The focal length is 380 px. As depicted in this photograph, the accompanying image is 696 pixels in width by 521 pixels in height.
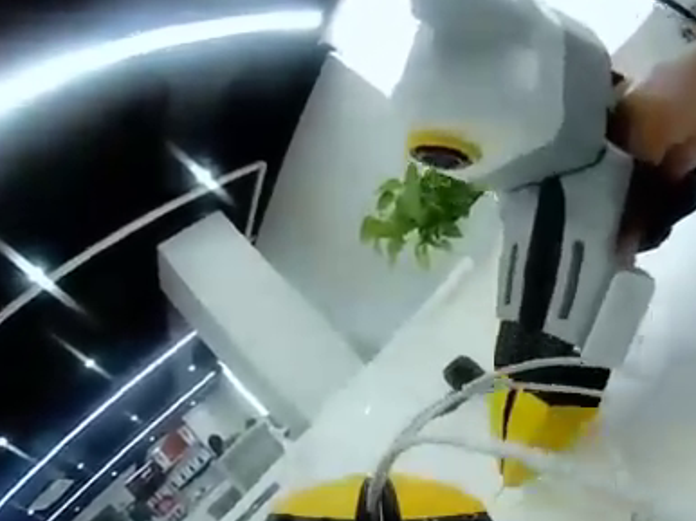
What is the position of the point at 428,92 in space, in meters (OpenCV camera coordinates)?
(0.024, -0.052, 0.107)

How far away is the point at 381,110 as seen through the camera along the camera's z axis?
257.6cm

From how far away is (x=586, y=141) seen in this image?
0.313 ft

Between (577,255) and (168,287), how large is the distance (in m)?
3.48

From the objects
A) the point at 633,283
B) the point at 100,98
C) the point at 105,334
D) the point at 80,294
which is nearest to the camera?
the point at 633,283

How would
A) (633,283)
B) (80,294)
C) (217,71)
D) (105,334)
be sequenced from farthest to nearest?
(105,334) → (80,294) → (217,71) → (633,283)

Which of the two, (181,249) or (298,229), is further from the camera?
(298,229)

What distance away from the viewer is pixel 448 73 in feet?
0.34

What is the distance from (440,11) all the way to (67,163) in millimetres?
2669

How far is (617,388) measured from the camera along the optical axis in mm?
143

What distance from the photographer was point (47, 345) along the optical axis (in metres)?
2.86

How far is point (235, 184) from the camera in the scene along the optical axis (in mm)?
3359

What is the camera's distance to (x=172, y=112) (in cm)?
231.9

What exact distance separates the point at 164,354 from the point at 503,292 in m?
4.93

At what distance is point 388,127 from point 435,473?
262.0 cm

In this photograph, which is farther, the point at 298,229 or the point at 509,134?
the point at 298,229

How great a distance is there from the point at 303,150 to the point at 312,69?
71.2cm

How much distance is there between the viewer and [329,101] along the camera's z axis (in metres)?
2.81

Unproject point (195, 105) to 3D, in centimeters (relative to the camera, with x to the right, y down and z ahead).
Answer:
(-108.8, -112.5, 241.6)

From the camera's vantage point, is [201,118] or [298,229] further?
[298,229]

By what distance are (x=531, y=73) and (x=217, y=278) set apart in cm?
307.3

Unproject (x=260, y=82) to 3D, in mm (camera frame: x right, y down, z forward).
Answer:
(-677, -1379, 2652)

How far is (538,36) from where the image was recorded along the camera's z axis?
0.299 feet
